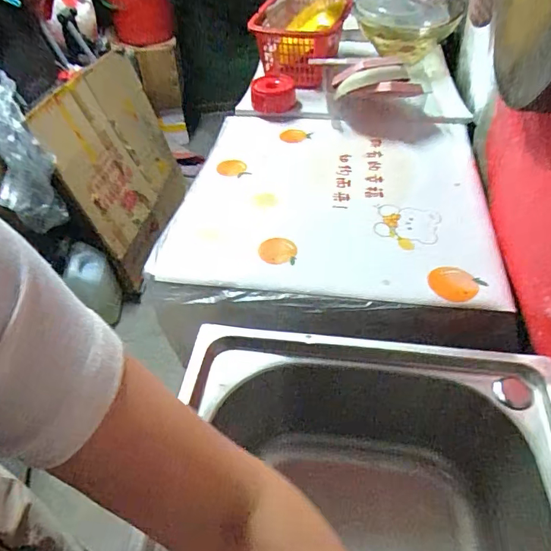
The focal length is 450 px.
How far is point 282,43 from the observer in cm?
92.0

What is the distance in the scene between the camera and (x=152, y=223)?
65.70 inches

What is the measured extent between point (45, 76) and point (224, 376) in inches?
61.97

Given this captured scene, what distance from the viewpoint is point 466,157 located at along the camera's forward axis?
802mm

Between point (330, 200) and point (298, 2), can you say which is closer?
point (330, 200)

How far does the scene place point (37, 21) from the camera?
1.549 m

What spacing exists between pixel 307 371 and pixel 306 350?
27 millimetres

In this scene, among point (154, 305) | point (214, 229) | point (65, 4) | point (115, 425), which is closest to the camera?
point (115, 425)

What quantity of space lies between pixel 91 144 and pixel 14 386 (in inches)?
60.36

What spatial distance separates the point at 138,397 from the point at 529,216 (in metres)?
0.536

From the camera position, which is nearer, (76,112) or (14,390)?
(14,390)

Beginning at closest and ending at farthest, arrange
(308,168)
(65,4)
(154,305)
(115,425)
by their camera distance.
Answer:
1. (115,425)
2. (154,305)
3. (308,168)
4. (65,4)

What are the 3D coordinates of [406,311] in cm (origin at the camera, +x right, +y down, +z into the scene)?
(17.0, 4.7, 57.5)

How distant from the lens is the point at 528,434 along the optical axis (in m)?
0.452

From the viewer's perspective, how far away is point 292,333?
1.692 feet

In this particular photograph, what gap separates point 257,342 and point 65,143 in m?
1.248

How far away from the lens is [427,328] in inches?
22.17

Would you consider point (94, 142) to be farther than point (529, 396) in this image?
Yes

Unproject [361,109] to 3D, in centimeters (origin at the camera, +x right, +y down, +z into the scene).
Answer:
(17.4, -33.2, 90.7)

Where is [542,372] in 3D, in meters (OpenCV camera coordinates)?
(0.291, 0.105, 0.472)

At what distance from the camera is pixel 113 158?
1601 mm

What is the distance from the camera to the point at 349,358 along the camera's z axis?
50.4 cm

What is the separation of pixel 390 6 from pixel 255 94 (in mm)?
362
